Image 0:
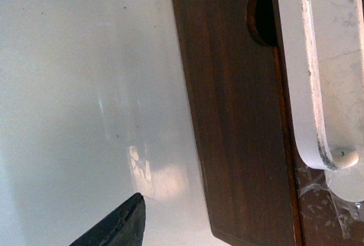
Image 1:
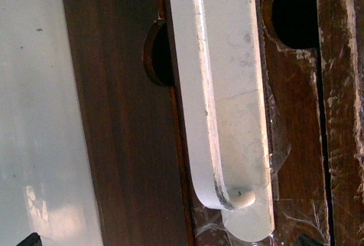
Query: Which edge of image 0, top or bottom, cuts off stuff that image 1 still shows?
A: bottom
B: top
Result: B
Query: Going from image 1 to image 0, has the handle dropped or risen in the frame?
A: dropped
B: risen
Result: B
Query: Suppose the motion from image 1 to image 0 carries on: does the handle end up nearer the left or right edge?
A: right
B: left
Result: A
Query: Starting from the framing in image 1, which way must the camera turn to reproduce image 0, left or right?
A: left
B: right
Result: A
